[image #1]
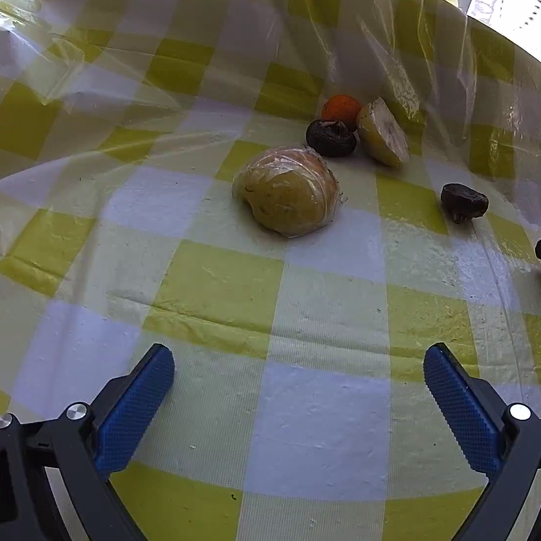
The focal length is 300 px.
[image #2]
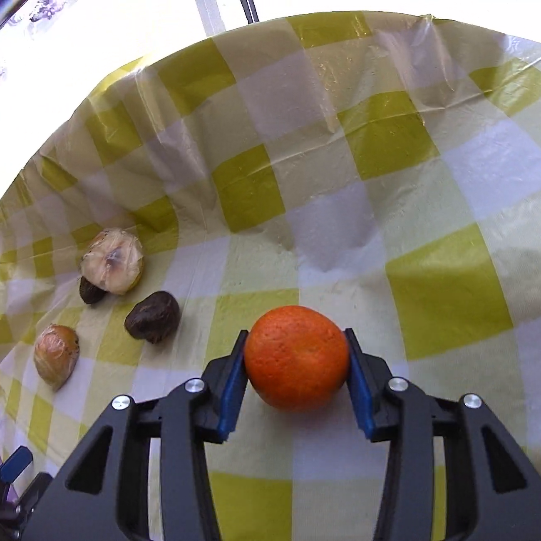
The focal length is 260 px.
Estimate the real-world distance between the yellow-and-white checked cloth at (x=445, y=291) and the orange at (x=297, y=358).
approx. 7.8 centimetres
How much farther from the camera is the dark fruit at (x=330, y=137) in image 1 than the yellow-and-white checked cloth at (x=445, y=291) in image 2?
11.4 centimetres
